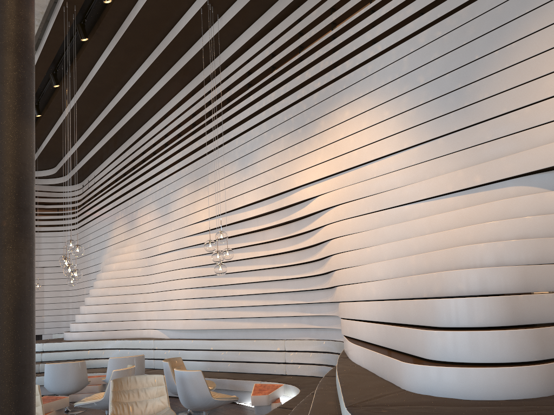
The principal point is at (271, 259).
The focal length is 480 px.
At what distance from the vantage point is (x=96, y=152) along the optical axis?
1181 cm

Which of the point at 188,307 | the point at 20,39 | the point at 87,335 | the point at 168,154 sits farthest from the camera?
the point at 87,335

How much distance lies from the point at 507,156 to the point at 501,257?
1.01m

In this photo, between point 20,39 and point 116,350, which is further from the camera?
point 116,350

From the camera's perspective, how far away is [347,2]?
18.0ft

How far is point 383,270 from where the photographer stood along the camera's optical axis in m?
4.37

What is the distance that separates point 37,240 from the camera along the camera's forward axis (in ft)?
46.3

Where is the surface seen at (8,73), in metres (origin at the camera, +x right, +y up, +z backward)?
(-1.51, 1.06, -2.74)

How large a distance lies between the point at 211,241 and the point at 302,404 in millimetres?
2732

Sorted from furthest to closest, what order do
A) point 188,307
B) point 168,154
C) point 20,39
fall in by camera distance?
1. point 168,154
2. point 188,307
3. point 20,39

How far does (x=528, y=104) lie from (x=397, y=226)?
57.3 inches

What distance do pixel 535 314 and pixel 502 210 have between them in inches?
44.7

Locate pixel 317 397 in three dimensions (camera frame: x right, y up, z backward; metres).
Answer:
(0.35, -1.05, -3.61)

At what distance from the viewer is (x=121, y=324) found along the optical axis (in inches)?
383

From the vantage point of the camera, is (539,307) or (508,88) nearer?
(539,307)

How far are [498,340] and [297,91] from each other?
449 centimetres

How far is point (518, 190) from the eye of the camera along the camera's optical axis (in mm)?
3689

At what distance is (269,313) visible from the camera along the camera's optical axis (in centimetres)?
728

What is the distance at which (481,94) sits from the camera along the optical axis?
13.1 ft

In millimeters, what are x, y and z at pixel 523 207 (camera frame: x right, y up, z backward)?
(1853, 381, -3500)

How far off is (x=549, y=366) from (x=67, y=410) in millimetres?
6666

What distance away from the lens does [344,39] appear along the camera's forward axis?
17.3ft

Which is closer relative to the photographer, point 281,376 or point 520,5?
point 520,5
